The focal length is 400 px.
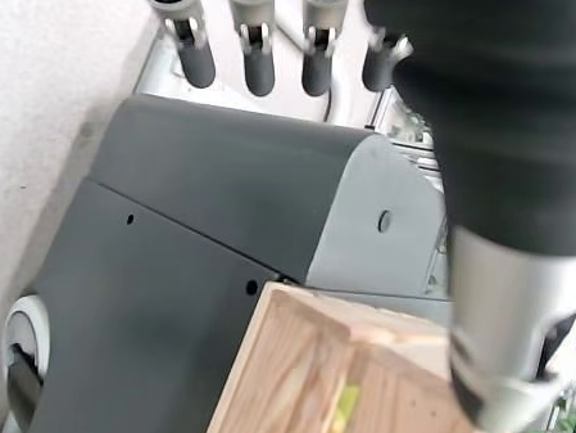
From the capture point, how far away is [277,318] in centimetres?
23.1

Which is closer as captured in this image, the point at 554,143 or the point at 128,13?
the point at 554,143

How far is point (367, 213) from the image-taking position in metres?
0.326

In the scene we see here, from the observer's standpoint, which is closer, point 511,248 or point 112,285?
point 511,248

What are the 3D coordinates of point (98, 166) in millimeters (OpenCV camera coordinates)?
(-215, -57, 464)

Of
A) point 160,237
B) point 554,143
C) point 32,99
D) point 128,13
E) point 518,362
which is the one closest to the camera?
point 554,143

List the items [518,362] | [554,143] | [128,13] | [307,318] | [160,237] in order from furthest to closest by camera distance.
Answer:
[128,13], [160,237], [307,318], [518,362], [554,143]

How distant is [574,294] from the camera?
0.203ft

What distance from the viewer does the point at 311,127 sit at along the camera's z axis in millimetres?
333

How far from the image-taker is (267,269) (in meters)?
0.292

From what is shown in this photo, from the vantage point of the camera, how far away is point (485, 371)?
0.078 meters

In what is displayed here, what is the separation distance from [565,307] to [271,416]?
18.6cm

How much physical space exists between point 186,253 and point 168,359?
83 mm

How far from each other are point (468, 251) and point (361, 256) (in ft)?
0.856

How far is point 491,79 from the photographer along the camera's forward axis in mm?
50

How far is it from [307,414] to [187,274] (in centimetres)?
16.7

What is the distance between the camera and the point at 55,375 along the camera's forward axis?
401 millimetres

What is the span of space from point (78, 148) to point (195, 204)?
0.250 meters

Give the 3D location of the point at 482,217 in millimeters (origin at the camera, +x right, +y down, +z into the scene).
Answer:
(30, 0, 61)

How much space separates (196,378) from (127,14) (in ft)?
1.483

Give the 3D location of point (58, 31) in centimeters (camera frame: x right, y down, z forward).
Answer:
(-26.0, -21.1, 46.4)

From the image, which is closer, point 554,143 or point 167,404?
point 554,143

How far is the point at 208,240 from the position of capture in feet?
1.093
